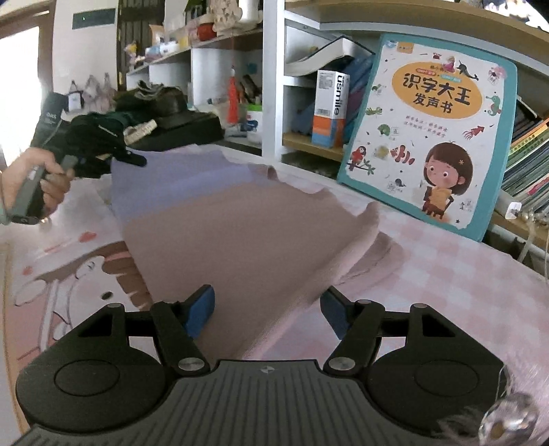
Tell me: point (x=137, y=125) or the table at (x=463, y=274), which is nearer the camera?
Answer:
The table at (x=463, y=274)
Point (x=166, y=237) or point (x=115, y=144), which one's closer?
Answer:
Point (x=166, y=237)
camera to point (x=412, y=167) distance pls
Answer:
12.2 inches
